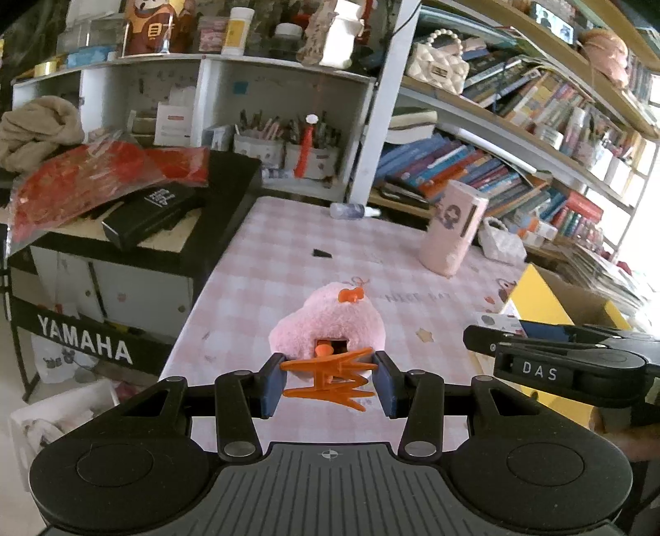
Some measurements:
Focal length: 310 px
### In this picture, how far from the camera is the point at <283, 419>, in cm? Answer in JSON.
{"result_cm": 25.8}

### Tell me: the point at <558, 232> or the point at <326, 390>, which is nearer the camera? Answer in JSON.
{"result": "point at <326, 390>"}

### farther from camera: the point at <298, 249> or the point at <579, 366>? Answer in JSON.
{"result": "point at <298, 249>"}

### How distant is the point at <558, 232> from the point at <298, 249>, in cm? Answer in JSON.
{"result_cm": 85.8}

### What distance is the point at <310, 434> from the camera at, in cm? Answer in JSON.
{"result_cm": 25.1}

